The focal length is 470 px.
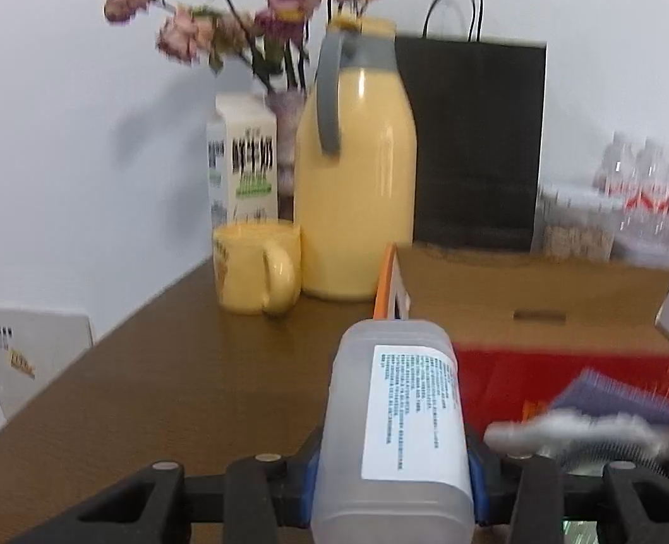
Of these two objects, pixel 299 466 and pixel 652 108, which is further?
pixel 652 108

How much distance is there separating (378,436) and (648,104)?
0.79m

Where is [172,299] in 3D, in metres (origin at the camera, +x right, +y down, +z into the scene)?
(-0.188, 0.029, 0.523)

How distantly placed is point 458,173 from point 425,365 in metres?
0.53

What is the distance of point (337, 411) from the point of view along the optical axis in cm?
11.7

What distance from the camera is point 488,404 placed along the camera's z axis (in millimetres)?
253

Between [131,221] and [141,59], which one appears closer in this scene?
[141,59]

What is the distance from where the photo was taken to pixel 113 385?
0.34 m

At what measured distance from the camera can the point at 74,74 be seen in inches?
30.11

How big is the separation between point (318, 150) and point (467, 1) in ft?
1.31

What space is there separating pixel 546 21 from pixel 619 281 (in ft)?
1.49

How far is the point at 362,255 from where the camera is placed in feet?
1.67

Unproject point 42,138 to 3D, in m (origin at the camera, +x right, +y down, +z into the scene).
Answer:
(-0.605, -0.285, 0.809)

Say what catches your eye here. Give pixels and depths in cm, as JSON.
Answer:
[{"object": "open red cardboard box", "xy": [620, 368], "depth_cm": 23.4}, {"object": "translucent plastic bottle", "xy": [399, 404], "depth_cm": 11.5}]

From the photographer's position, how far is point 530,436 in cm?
20.5

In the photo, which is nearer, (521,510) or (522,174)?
(521,510)

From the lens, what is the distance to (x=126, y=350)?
1.310ft

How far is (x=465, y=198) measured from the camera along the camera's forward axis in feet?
2.02
